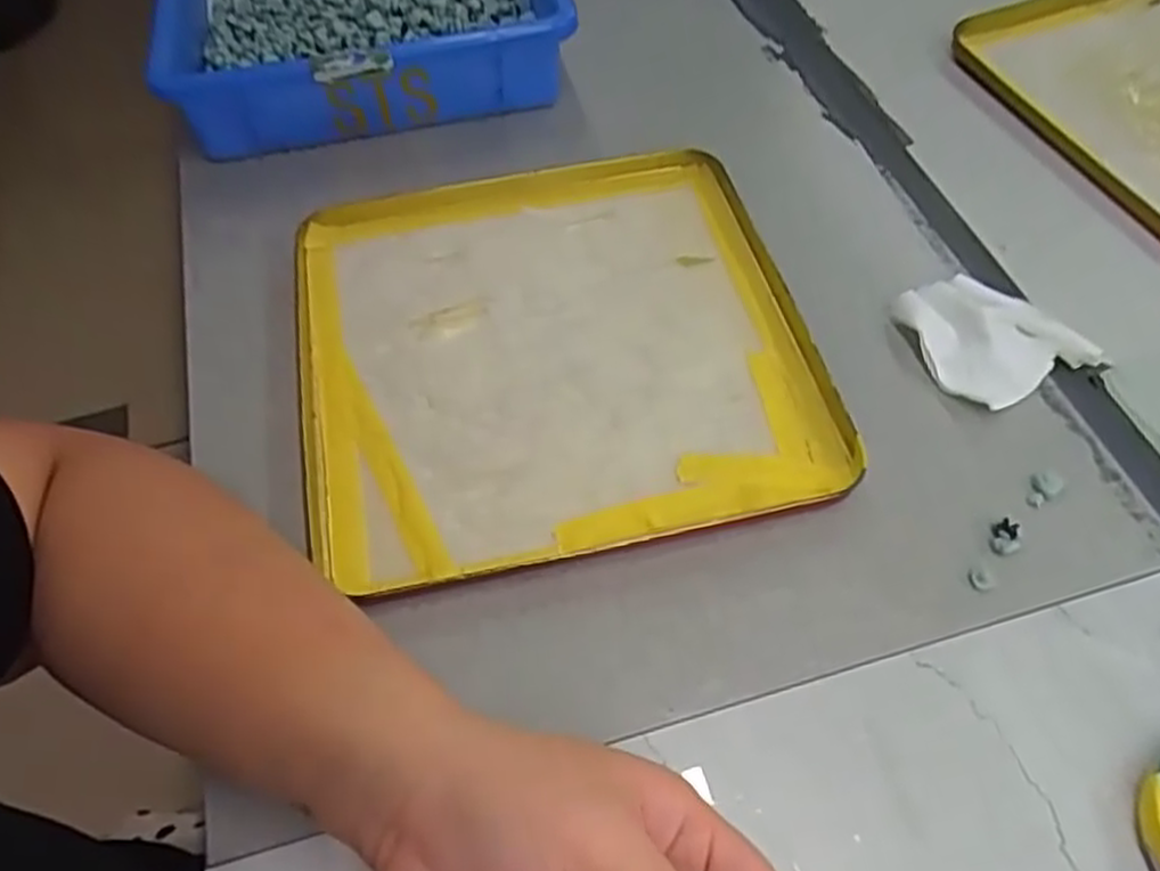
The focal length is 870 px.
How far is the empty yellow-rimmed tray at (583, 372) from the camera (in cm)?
43.5
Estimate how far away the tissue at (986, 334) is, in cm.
42.4
